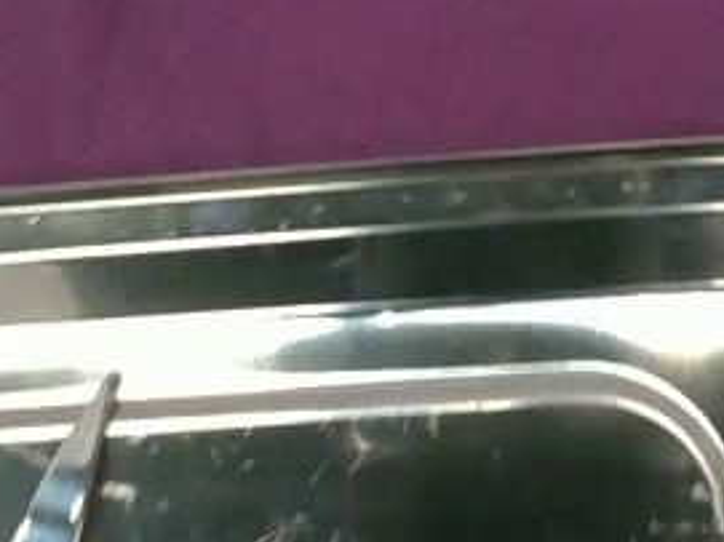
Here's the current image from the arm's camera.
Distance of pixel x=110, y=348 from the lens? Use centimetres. In camera coordinates, pixel x=110, y=348 has a depth of 18.4 cm.
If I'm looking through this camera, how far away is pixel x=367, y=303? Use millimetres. In this image, the depth of pixel x=367, y=303 is roughly 177 mm.
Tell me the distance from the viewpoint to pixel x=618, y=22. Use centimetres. Measured from the camera, pixel x=618, y=22 is 17.3 cm away.
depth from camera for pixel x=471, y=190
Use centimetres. In this image, the depth of pixel x=471, y=190 is roughly 17.4 cm.
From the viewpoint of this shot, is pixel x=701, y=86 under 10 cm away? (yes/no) no
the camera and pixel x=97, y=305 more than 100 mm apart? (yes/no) yes
